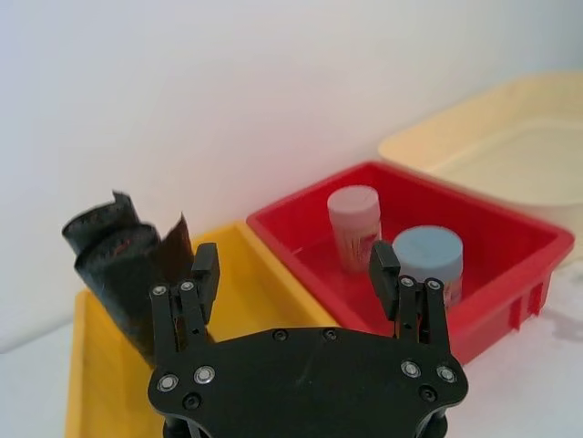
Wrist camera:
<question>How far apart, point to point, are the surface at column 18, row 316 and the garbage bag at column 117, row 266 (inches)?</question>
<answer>Looks like 12.9 inches.</answer>
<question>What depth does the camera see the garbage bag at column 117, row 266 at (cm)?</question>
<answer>Maybe 18.9 centimetres.</answer>
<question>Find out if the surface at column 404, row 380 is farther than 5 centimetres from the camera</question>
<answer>Yep</answer>
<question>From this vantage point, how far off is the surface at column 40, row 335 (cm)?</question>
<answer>Looks like 42.9 centimetres.</answer>
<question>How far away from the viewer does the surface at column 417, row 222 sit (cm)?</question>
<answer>Looks like 39.7 centimetres.</answer>
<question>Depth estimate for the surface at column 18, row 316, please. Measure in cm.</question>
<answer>41.3 centimetres, roughly.</answer>
